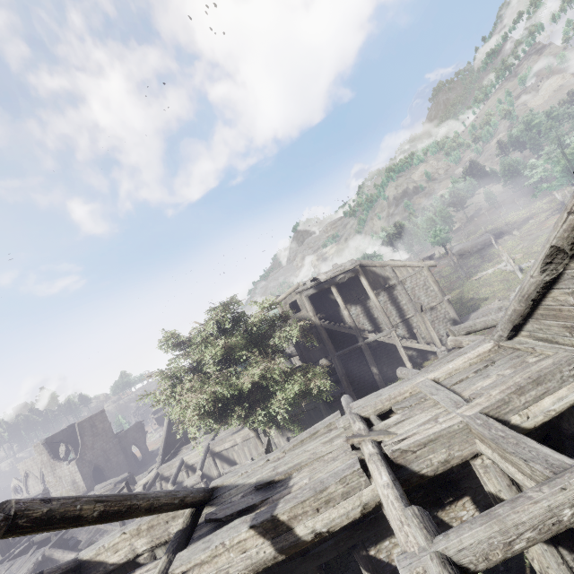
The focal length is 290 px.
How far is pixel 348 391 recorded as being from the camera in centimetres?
2091

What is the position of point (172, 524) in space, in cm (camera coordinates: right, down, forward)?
(-325, 674, 815)

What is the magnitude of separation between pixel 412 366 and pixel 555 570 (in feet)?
52.3

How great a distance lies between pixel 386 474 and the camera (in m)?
5.04

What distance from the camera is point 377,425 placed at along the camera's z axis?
708 centimetres

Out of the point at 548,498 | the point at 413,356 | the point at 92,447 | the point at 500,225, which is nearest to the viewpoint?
the point at 548,498

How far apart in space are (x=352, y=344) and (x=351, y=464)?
58.9 feet

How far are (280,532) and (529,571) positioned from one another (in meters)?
6.83

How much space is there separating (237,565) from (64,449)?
166 ft

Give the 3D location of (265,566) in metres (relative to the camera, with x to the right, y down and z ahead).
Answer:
(-0.41, 5.40, 5.55)

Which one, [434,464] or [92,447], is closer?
[434,464]

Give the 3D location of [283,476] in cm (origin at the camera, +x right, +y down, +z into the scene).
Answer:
(-7, 453, 685)

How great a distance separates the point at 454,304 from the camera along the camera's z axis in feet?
101

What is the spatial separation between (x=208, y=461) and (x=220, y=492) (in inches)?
659

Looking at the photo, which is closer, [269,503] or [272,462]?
[269,503]

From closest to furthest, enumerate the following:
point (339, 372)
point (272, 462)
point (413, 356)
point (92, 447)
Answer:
point (272, 462), point (339, 372), point (413, 356), point (92, 447)

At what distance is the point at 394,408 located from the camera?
738cm

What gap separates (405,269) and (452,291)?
2021cm

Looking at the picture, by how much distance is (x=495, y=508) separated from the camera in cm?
351

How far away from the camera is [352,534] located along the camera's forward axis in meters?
8.08

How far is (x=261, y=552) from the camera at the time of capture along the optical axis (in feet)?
18.2

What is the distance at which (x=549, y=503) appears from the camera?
3.30 m

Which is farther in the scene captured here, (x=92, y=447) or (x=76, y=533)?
(x=92, y=447)
